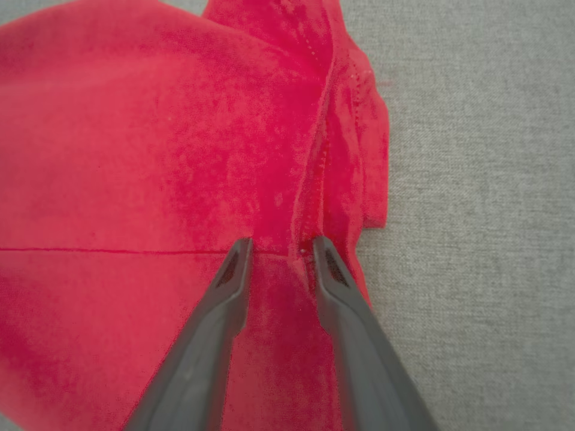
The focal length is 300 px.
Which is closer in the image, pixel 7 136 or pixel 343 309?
pixel 343 309

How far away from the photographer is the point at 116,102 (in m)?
0.144

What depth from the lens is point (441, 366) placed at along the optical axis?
10.0 cm

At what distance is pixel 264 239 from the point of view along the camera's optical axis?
122 mm

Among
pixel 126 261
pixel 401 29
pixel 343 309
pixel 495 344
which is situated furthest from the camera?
pixel 401 29

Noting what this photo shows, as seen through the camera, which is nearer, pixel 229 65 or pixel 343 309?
pixel 343 309

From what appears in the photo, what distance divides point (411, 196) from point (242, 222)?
2.77 inches

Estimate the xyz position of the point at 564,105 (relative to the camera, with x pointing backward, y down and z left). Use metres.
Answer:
(-0.124, -0.048, -0.120)

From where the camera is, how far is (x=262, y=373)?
109 millimetres

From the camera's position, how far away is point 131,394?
0.109m

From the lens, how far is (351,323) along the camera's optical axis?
71mm

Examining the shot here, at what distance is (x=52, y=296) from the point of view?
0.124 m

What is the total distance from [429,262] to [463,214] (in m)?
0.024

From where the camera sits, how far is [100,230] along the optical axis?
0.429ft

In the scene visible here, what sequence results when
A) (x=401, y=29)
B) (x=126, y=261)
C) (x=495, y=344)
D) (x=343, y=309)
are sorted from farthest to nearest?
(x=401, y=29) > (x=126, y=261) > (x=495, y=344) > (x=343, y=309)

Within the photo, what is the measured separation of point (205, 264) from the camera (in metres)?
0.123

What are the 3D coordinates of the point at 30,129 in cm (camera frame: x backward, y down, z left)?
(-14.3, -4.1, 12.3)

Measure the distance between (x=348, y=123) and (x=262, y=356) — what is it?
0.334 ft

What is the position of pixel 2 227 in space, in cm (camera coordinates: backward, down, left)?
(-13.4, 0.5, 13.1)

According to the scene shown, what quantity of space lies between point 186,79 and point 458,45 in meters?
0.129

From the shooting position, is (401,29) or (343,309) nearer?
(343,309)

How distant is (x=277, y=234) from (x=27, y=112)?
0.138m

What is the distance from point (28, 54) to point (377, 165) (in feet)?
0.577
